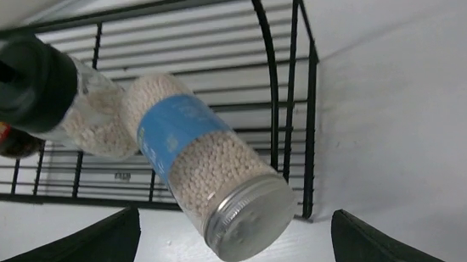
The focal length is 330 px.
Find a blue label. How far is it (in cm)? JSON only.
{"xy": [180, 119], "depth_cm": 21.4}
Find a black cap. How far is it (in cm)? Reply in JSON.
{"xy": [32, 103], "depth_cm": 20.6}
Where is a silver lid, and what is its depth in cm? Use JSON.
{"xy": [255, 214], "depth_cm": 17.9}
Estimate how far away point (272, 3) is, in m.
0.443
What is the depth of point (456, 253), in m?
0.330
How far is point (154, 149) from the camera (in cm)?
21.6
